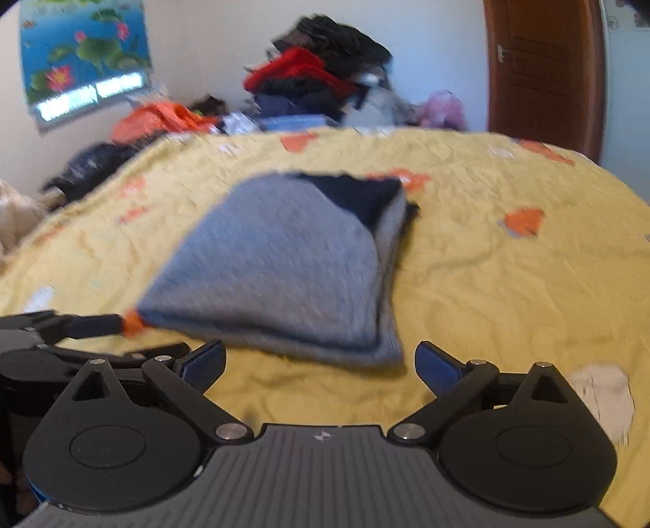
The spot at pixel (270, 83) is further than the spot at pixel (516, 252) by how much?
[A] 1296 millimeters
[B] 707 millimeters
[A] 1296 millimeters
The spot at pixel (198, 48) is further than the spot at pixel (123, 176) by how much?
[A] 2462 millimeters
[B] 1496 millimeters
[B] 1496 millimeters
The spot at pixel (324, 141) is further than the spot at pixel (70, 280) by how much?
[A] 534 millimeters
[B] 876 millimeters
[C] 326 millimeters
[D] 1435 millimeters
[C] 326 millimeters
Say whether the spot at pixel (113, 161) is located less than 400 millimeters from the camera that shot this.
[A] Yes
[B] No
[B] No
